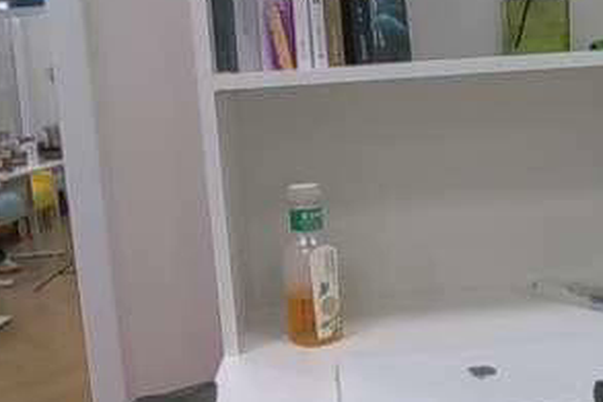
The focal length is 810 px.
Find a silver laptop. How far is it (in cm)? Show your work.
Pixel: (515, 384)
Endpoints: (337, 396), (596, 380)
Span in the image = √((596 - 337)² + (396 - 380)²) = 259 px
Actual span ≈ 26.3 cm
Depth = focal length · actual span / span in the image = 810 · 26.3 / 259 = 82.3 cm
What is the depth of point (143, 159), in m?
1.21
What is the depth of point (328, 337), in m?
1.03
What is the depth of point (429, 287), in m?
1.25
